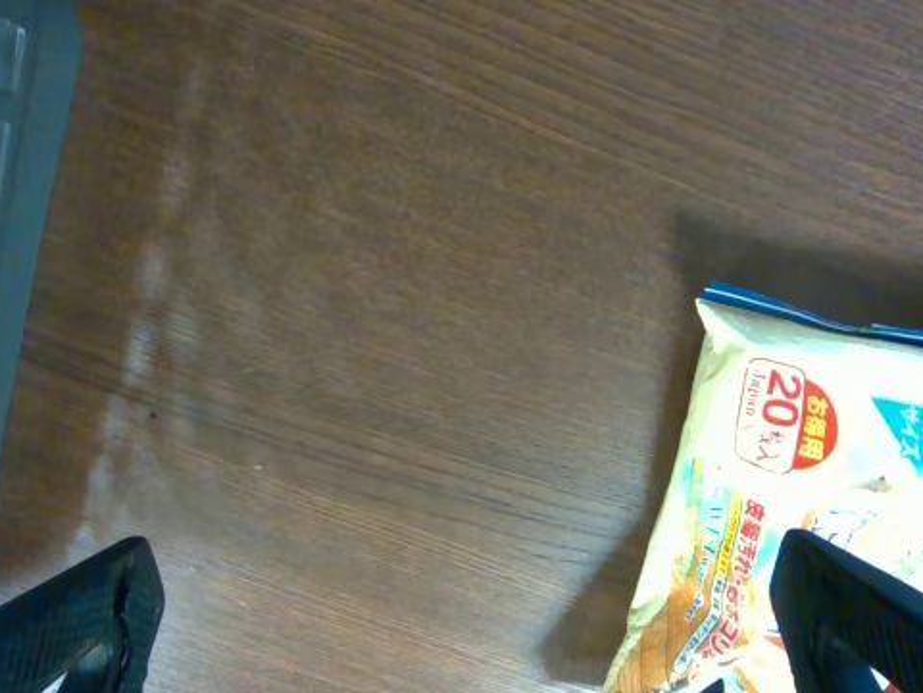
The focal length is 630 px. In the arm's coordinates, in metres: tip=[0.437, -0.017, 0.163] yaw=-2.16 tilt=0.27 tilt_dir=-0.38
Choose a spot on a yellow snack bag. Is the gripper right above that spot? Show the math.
Yellow snack bag: pixel (835, 503)
Where the gripper would land: (492, 351)
Error right in the image ≈ 0.121 m
Error up in the image ≈ -0.042 m
Image right, in the arm's axes = (cos(yaw), sin(yaw)) = (cos(-2.16), sin(-2.16)) = (-0.556, -0.831)
Image up, in the arm's axes = (-sin(yaw), cos(yaw)) = (0.831, -0.556)
Move = error right × image right + error up × image up = 0.121 × (-0.556, -0.831) + (-0.042) × (0.831, -0.556) = (-0.102, -0.077) m
Goal = tip + move = (0.437, -0.017) + (-0.102, -0.077) = (0.335, -0.094) m
Distance to move = √((-0.102)² + (-0.077)²) = 0.128 m
Lined up (within 0.02 m)? 0.128 ≥ 0.02, so no
